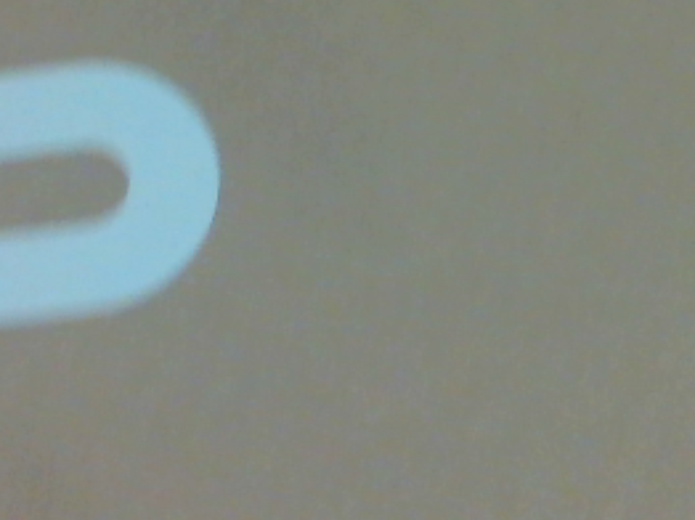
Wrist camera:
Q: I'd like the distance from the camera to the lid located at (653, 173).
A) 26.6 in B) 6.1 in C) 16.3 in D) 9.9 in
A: C
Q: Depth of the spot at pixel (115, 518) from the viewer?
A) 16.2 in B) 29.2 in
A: A
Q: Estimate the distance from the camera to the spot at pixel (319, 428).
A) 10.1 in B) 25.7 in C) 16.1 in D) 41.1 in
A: C
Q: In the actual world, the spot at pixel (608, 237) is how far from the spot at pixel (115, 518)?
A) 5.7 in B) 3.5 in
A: A
